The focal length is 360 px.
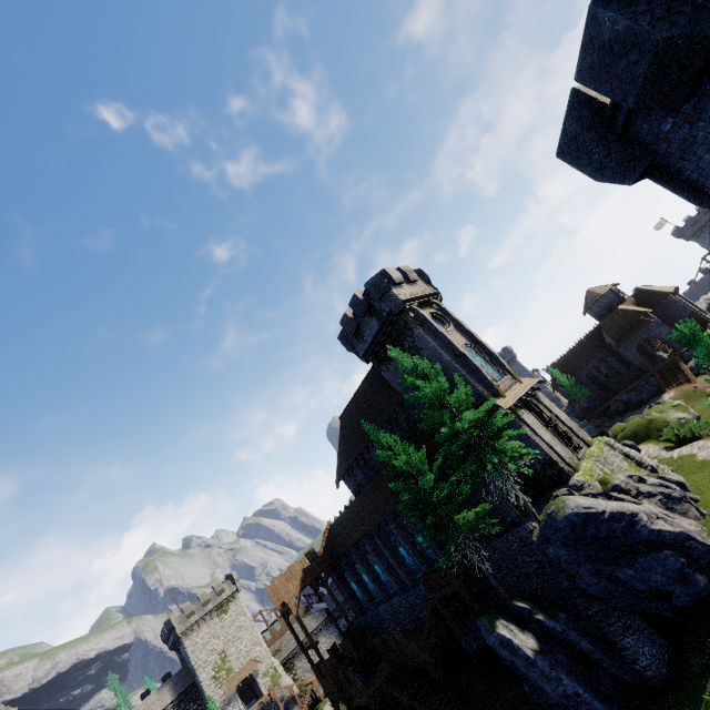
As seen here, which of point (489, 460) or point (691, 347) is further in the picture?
point (489, 460)

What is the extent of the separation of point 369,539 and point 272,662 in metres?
40.8

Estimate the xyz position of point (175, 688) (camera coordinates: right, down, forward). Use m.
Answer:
(-26.15, 48.66, 51.81)

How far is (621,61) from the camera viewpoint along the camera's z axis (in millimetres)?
5582

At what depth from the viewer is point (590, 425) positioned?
2013 inches

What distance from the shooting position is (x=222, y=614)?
57.8m

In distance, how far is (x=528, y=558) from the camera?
22.0m

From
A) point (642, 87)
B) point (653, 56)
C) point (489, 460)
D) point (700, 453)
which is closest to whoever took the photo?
point (653, 56)

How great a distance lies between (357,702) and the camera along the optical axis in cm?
2820

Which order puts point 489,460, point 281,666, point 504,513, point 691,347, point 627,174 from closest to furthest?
1. point 627,174
2. point 691,347
3. point 489,460
4. point 504,513
5. point 281,666

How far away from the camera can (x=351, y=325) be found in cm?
3133

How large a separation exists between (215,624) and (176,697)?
9135 millimetres

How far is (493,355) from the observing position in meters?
28.9

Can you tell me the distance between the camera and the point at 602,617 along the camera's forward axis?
18719 mm

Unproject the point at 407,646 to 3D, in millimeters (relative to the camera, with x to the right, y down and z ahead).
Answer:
(4001, 22110, 26953)

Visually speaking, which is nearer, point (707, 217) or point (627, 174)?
point (627, 174)

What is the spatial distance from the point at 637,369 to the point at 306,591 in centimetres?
5461

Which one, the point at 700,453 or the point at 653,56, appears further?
the point at 700,453

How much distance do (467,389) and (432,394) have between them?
9.58 ft

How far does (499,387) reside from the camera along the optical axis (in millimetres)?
26438

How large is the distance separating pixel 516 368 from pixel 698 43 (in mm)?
80499

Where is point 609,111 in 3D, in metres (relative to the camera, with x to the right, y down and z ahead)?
(5.14, -4.91, 7.16)

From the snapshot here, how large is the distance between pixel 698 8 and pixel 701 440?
33022 millimetres
